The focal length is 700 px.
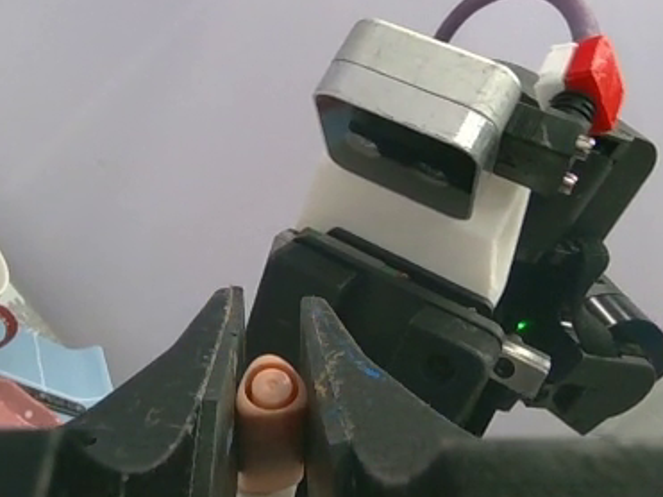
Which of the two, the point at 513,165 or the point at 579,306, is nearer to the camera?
the point at 513,165

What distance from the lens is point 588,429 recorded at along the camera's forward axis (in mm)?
293

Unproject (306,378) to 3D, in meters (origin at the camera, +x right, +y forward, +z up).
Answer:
(-0.004, 0.113, -0.021)

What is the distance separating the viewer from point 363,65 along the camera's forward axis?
0.158 m

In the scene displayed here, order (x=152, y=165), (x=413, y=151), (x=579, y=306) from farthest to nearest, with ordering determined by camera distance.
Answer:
(x=152, y=165), (x=579, y=306), (x=413, y=151)

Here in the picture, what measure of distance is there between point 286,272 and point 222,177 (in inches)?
23.85

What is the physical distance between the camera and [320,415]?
89 millimetres

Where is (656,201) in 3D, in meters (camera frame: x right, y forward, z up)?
(0.319, 0.711, 0.047)

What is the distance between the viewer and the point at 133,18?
2.532 feet

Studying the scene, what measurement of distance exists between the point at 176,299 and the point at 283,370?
2.263ft

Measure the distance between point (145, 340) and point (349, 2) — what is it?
0.436 metres

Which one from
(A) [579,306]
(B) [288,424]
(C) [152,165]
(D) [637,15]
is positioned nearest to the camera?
(B) [288,424]

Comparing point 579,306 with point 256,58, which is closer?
point 579,306

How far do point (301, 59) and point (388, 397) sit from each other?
2.292 ft

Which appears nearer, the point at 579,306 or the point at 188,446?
the point at 188,446

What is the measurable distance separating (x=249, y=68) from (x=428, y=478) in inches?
29.77

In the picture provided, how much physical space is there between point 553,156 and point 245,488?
9.3 centimetres

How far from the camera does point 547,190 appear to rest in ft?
0.538

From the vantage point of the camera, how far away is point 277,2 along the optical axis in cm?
75.2

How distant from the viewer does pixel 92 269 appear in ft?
2.601

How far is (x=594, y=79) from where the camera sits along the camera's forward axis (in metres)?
0.155

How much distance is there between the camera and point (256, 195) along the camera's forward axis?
76.7 centimetres

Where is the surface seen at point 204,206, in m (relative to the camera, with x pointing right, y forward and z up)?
(-0.142, 0.774, 0.047)
